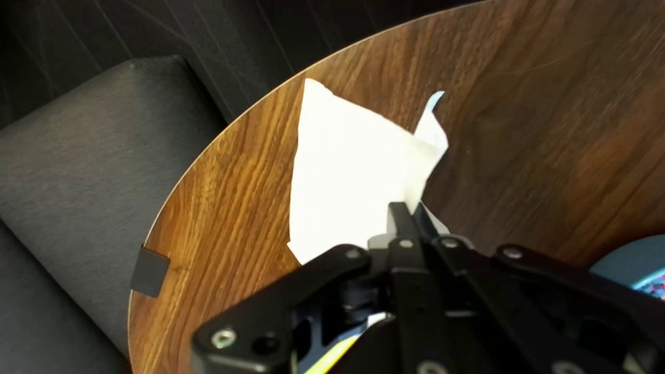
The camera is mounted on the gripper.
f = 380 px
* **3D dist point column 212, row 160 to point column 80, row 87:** 0.966 meters.
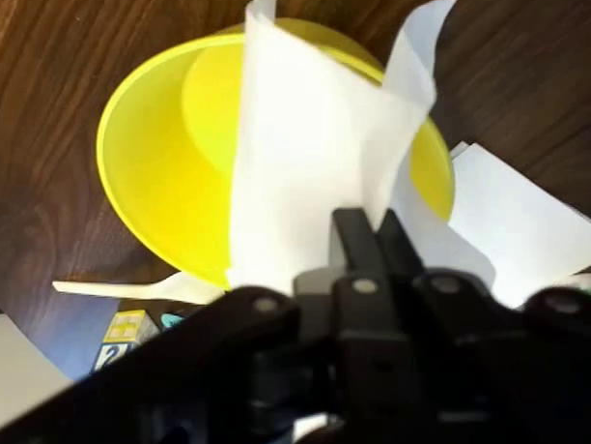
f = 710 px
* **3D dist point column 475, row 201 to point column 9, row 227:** 0.326 meters.
